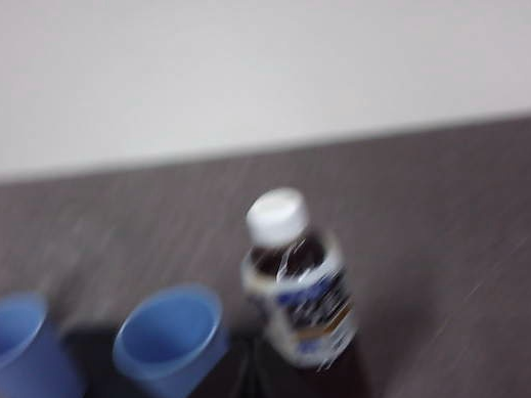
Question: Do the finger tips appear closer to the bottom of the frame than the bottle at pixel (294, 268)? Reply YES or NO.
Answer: YES

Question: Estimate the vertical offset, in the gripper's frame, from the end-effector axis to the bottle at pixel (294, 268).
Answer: down by 0.035 metres

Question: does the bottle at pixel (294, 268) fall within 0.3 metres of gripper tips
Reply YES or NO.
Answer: YES

